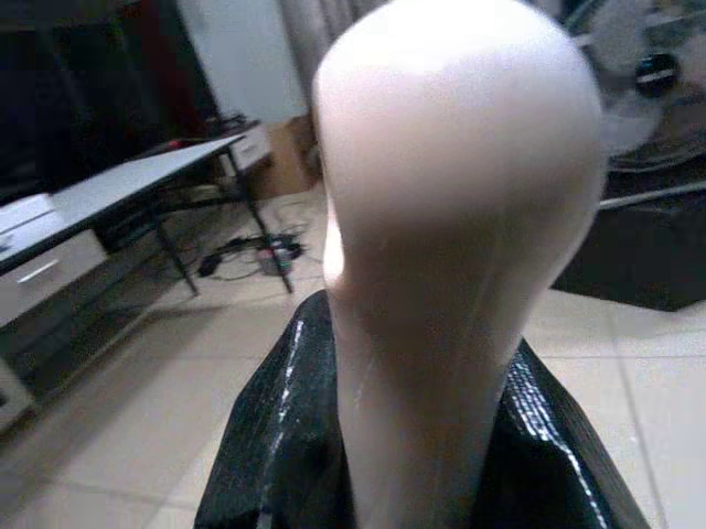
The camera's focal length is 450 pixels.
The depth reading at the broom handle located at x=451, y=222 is 5cm.
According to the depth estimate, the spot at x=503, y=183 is 5cm from the camera.
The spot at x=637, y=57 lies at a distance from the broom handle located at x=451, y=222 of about 117cm.
